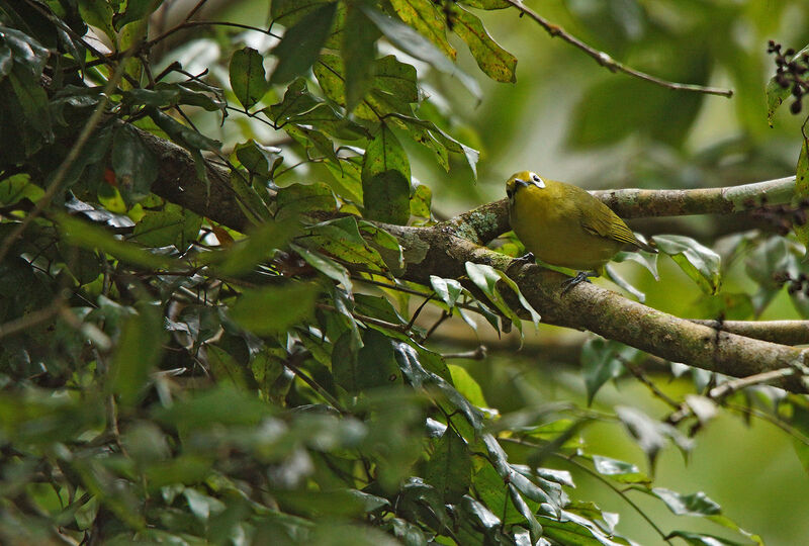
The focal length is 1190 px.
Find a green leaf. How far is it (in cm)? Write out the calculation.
Position in the image: (419, 48)
Edge pixels: (362, 6), (481, 94)
Apparent span = √((481 − 362)² + (94 − 6)²) = 148 px
Real span ≈ 7.7 cm
Distance = focal length × real span / apparent span = 1190 × 7.7 / 148 = 61.9 cm
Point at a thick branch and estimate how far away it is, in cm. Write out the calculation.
Position in the image: (641, 206)
Edge pixels: (447, 221), (793, 191)
Apparent span = √((793 − 447)² + (221 − 191)²) = 347 px
Real span ≈ 25.6 cm
Distance = focal length × real span / apparent span = 1190 × 25.6 / 347 = 87.8 cm
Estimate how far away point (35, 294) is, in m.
0.725
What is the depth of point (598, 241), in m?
1.078
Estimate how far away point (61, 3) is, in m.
0.773
